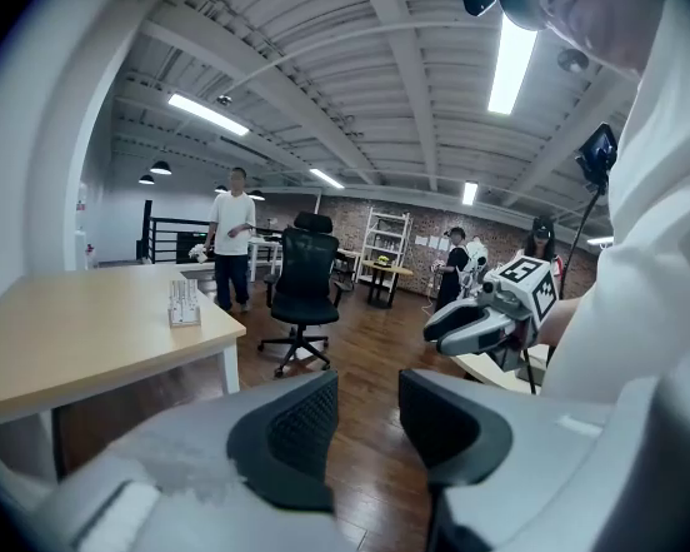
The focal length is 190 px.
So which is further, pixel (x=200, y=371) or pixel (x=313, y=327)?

pixel (x=313, y=327)

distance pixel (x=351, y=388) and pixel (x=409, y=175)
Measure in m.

4.45

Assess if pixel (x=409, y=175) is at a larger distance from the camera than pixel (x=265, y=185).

nope

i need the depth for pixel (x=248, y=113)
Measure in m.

2.40

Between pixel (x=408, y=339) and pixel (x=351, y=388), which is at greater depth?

pixel (x=408, y=339)

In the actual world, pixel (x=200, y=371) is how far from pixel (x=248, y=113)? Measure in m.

3.66

